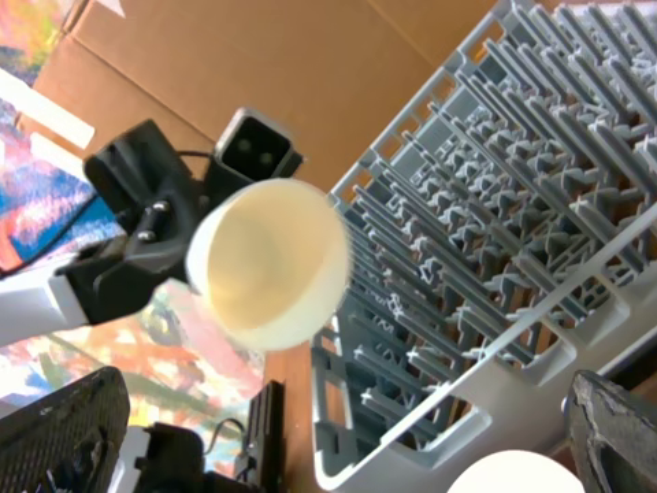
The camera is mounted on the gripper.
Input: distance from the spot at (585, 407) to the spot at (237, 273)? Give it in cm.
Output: It's about 14.9 centimetres.
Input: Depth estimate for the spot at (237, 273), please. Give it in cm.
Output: 20.1 centimetres, roughly.
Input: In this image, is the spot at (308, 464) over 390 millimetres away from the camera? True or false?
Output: true
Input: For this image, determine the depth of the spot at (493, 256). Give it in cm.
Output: Looks like 44.4 centimetres.
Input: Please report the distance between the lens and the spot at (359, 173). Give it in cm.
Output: 70.0 centimetres from the camera.
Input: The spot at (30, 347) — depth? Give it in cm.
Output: 115.3 centimetres or so.
